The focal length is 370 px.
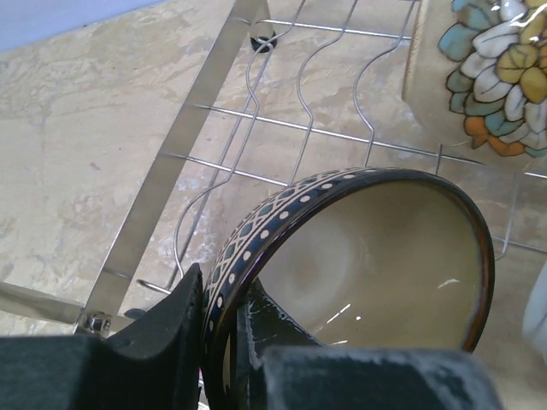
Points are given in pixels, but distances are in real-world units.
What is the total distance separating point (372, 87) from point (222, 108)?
12.1 centimetres

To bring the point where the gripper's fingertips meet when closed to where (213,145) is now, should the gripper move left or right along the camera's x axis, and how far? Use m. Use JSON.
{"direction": "left", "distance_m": 0.030}

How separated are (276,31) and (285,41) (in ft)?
0.052

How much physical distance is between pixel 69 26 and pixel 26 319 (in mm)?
334

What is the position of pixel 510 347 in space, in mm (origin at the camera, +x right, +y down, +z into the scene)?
(129, 78, 209)

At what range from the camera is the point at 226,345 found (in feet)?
0.309

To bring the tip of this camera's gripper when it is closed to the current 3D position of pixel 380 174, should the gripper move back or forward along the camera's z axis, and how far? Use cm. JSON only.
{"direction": "back", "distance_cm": 3.3}

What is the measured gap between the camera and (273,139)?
0.949 ft

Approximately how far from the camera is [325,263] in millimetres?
154

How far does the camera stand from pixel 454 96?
16.1cm

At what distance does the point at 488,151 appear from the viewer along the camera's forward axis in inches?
6.71

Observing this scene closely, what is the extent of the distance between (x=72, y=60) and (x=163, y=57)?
4.26 inches

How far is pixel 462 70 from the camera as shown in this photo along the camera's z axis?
0.503ft

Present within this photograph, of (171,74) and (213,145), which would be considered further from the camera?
(171,74)

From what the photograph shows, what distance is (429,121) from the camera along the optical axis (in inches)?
7.12

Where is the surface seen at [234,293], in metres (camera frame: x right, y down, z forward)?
(-0.010, 0.023, 0.095)

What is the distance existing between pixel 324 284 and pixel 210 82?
15.9 centimetres

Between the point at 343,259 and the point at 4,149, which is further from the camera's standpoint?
the point at 4,149

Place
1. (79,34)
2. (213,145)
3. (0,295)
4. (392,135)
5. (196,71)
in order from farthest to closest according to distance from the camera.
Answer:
(79,34) → (196,71) → (213,145) → (392,135) → (0,295)

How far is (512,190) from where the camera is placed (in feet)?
0.803

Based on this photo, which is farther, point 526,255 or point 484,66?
point 526,255

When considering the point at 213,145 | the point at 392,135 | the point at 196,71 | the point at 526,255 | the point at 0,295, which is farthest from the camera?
the point at 196,71

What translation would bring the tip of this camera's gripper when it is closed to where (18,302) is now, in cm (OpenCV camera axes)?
(-8.5, 1.4, -0.6)

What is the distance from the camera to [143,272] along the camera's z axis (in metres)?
0.263

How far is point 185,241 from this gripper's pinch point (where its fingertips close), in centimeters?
12.9

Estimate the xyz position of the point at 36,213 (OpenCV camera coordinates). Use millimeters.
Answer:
(-204, 8, 298)

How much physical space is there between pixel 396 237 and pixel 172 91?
254mm
